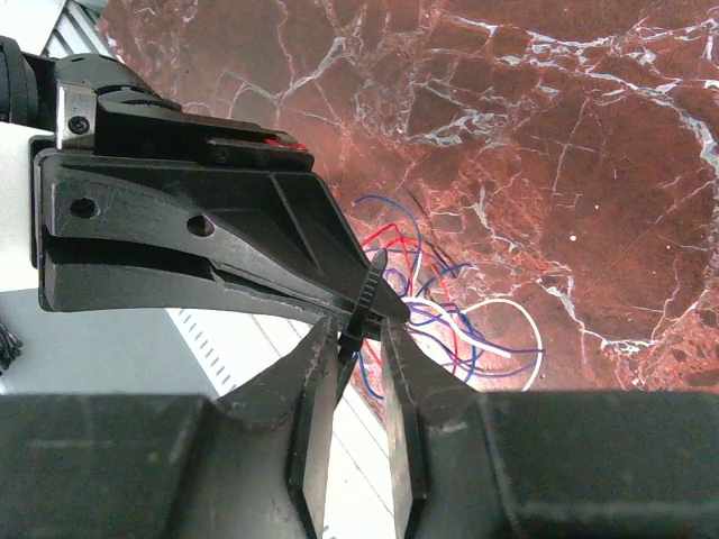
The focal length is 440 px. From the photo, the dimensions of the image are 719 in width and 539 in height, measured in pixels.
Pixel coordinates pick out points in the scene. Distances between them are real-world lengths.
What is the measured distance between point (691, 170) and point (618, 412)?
1.002 ft

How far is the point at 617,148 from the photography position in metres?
0.28

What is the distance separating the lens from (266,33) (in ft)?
1.33

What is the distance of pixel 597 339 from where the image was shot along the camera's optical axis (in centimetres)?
29.3

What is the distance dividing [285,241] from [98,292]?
0.07 metres

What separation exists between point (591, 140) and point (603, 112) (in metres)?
0.02

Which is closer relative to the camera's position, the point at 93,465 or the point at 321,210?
the point at 93,465

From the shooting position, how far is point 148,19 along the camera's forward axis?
475 mm

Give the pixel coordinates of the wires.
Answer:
(473, 326)

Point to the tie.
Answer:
[365, 286]

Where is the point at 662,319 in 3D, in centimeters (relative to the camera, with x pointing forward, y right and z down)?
(27.6, 18.9, 2.9)

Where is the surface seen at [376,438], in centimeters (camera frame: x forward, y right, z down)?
(36.6, 1.2, 13.8)

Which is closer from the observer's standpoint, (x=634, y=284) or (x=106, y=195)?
(x=106, y=195)

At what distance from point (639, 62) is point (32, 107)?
33.2 centimetres

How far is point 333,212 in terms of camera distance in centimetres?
18.6

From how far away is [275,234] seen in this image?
16.7cm

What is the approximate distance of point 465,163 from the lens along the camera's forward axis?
32.8cm

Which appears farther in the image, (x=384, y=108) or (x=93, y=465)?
(x=384, y=108)

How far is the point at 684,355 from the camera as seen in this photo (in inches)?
10.67
